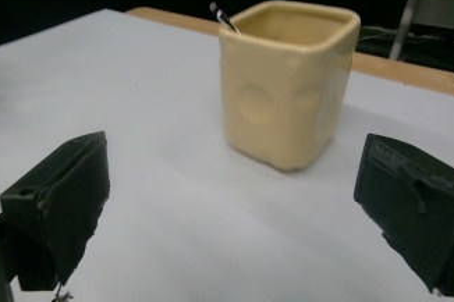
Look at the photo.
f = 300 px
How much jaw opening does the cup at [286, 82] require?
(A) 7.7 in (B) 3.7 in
(B)

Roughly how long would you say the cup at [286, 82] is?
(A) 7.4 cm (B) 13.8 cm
(B)

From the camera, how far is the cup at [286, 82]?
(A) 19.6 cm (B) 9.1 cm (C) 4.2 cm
(A)

